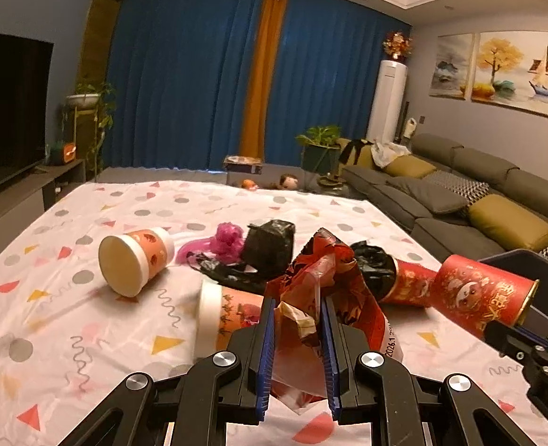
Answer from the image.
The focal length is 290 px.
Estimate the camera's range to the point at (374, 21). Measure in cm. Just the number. 284.7
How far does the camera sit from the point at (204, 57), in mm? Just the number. 2777
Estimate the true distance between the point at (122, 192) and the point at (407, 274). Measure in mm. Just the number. 583
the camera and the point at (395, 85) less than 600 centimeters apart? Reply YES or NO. YES
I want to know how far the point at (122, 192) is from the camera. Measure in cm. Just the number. 58.3
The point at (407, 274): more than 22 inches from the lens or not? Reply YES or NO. NO
